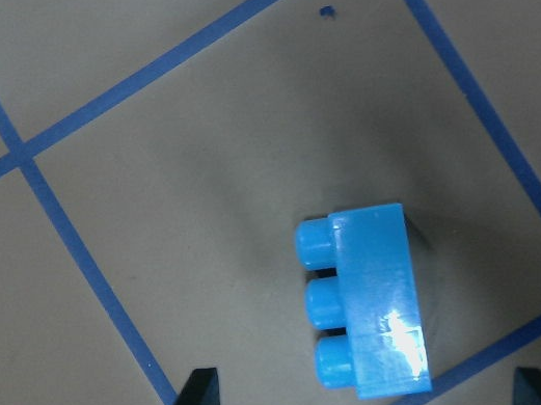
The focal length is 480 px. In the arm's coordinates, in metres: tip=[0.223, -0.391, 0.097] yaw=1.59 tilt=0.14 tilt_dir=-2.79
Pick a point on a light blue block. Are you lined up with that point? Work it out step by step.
Light blue block: at (372, 306)
Spot straight below the gripper: (366, 328)
Error right in the image ≈ 0.003 m
Error up in the image ≈ 0.010 m
Image right, in the arm's axes = (cos(yaw), sin(yaw)) = (cos(1.59), sin(1.59)) = (-0.019, 1.000)
Image up, in the arm's axes = (-sin(yaw), cos(yaw)) = (-1.000, -0.019)
Move = error right · image right + error up · image up = 0.003 · (-0.019, 1.000) + 0.010 · (-1.000, -0.019) = (-0.010, 0.003) m
Goal = tip + move = (0.223, -0.391) + (-0.010, 0.003) = (0.213, -0.388) m
Length of the move = √((-0.010)² + 0.003²) = 0.010 m
Lined up (within 0.02 m)? 0.010 < 0.02, so yes
